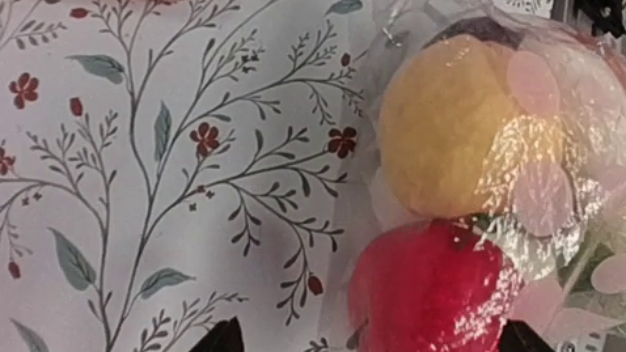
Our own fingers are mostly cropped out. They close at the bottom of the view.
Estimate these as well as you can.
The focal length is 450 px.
Query: Which way and how far, horizontally and vertically, to line the fingers up with the bag @ (519, 193)?
Result: right by 4.8 cm, then up by 0.5 cm
Query: How much does the wrist need to advance for the fingertips to be even with the bag @ (519, 193)?
Result: approximately 5.4 cm
